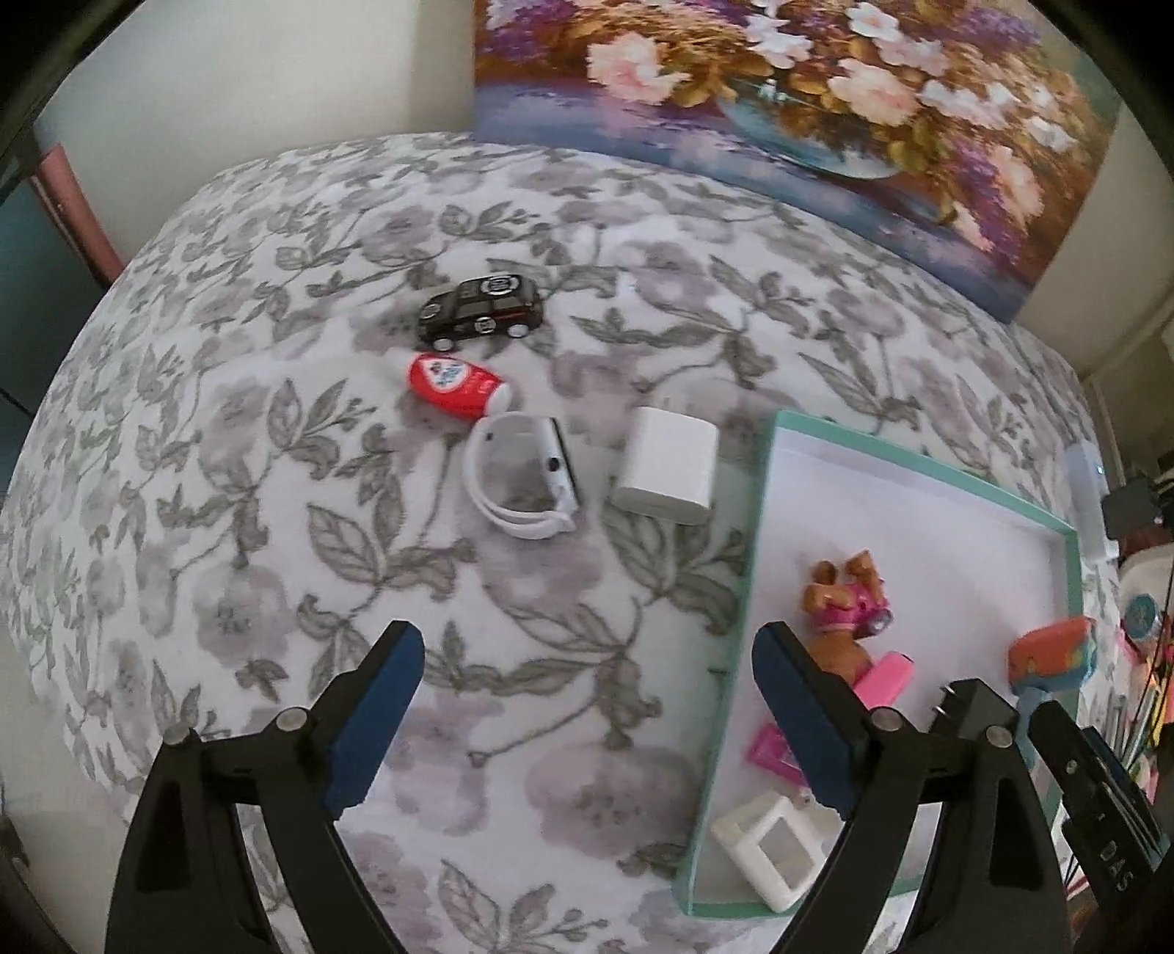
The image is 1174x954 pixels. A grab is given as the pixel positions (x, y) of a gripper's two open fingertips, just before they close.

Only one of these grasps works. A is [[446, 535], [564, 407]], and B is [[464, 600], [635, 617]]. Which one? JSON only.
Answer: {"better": "A", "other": "misses"}

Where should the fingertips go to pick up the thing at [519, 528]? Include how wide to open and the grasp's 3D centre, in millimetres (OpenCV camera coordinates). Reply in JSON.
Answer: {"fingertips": [[446, 492], [589, 464]], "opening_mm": 67, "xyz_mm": [-31, -12, 203]}

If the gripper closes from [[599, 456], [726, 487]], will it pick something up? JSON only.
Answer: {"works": true}

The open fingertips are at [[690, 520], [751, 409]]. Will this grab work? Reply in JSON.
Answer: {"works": false, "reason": "finger_hits_object"}

